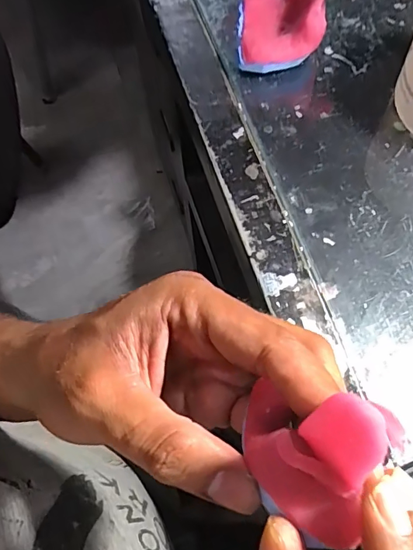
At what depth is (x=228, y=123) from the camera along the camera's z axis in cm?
33.0

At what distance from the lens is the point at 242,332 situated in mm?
145

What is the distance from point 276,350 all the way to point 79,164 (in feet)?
4.292

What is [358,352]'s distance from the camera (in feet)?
0.809

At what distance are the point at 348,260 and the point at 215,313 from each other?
150mm

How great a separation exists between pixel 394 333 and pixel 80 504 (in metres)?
0.213

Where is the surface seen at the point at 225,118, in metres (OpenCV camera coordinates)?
(0.016, -0.102, 0.333)

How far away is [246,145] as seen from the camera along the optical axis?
322 mm

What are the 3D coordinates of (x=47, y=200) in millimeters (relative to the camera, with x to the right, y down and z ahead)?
(-399, -174, 1265)

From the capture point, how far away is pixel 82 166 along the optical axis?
1.356m

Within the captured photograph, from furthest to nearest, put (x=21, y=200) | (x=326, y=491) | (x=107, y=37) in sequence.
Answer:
(x=107, y=37), (x=21, y=200), (x=326, y=491)

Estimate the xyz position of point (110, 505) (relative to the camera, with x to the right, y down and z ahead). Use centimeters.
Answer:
(-6.5, 15.7, 29.2)

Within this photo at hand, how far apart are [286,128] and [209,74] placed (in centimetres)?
7.0

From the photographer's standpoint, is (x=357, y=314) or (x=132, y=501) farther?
(x=132, y=501)

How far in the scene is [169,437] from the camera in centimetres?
13.1

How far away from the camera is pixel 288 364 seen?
13.4 cm

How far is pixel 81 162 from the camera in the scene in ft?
4.441

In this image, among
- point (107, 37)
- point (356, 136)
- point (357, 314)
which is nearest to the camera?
point (357, 314)

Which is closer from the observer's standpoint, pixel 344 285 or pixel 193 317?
pixel 193 317

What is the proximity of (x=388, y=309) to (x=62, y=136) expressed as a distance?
134.8cm

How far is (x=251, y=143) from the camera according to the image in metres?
0.322

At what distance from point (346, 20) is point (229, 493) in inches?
14.27

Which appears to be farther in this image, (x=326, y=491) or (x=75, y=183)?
(x=75, y=183)
